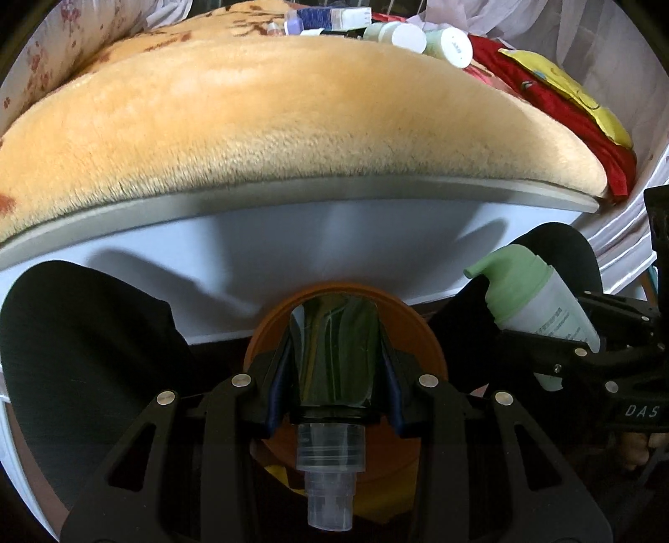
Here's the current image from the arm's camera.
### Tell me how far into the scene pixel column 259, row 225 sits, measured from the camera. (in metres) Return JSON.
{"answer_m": 0.193}

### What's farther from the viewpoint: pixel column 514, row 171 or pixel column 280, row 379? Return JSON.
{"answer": "pixel column 514, row 171"}

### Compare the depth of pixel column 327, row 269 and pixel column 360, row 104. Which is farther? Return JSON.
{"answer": "pixel column 327, row 269"}

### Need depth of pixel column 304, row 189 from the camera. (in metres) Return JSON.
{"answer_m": 0.143}

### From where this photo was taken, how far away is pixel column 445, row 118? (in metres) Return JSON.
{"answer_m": 0.123}

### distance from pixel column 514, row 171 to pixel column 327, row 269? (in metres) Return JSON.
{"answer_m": 0.217}

